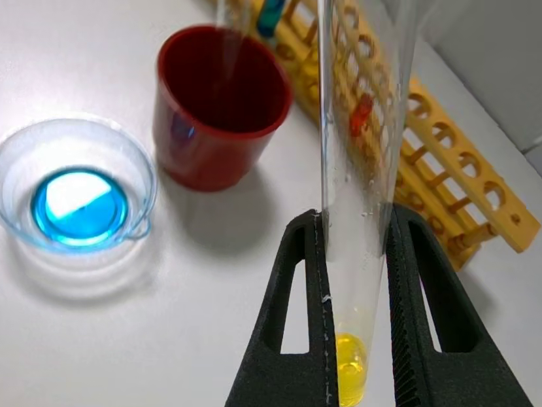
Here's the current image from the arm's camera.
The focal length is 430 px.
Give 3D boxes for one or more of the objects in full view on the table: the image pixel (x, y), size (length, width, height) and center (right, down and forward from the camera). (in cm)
1. red plastic cup: [223, 95]; [7.9, 7.7, 8.9]; [-3.9, -5.4, 30.4] cm

